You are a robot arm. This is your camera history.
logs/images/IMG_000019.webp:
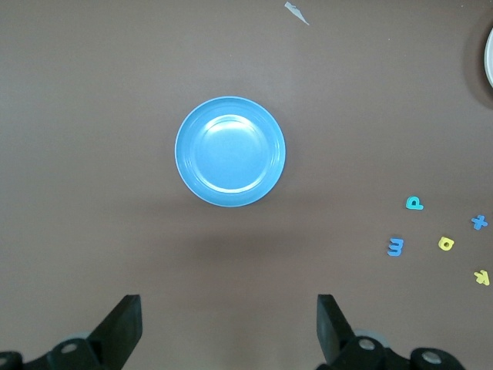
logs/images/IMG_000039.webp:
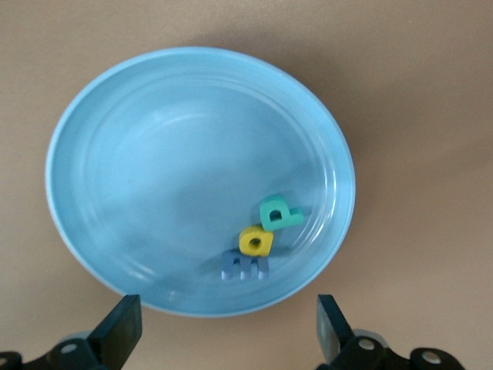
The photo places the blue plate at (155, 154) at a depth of 0.197 meters.
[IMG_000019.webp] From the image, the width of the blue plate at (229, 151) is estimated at 0.199 meters.
